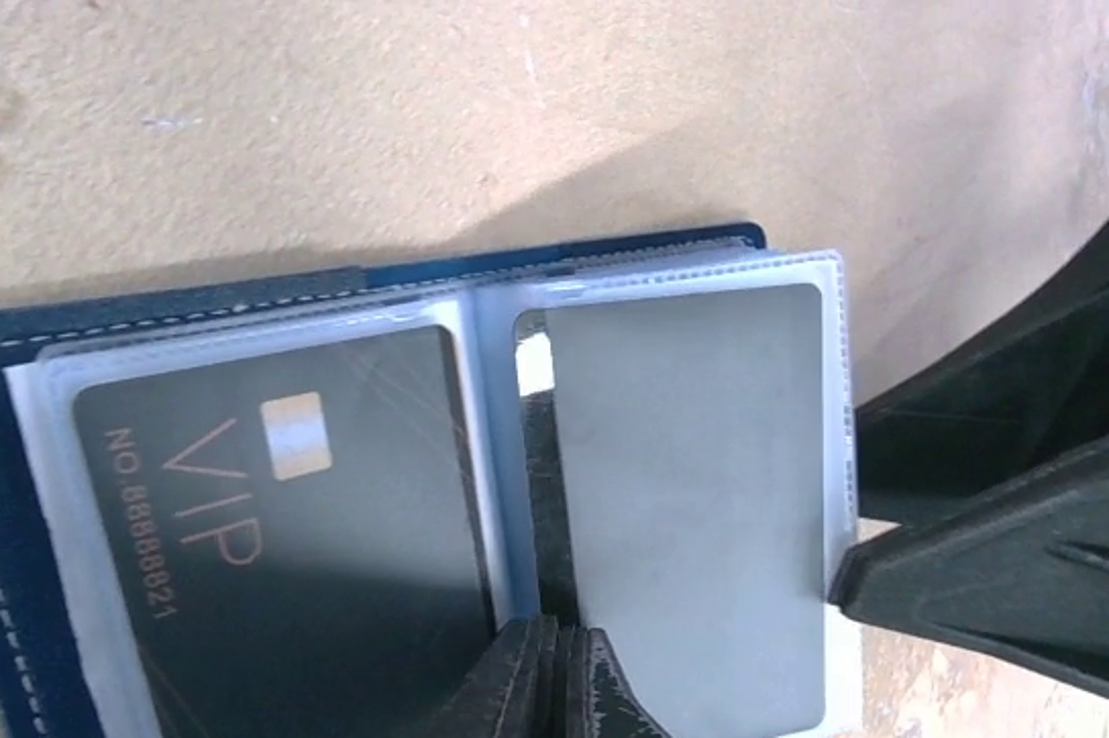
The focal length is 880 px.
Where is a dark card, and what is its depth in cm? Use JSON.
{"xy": [282, 469], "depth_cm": 12.0}
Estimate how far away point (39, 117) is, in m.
0.105
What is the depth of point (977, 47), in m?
0.263
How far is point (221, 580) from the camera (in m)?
0.116
